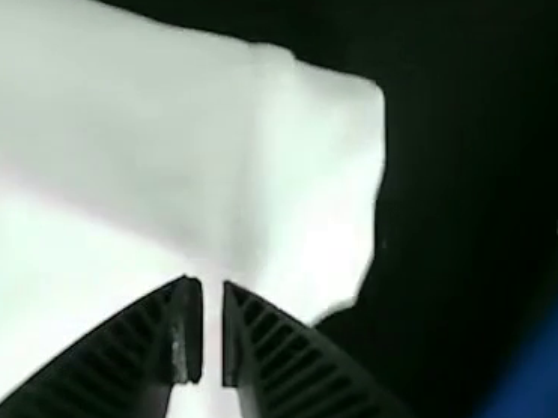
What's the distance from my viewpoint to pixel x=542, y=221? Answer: Approx. 170 millimetres.
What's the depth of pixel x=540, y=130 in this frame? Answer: Approx. 165 millimetres.
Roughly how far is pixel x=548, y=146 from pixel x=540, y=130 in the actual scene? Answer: Approx. 5 millimetres.
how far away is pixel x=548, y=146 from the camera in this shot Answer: Approx. 166 millimetres.
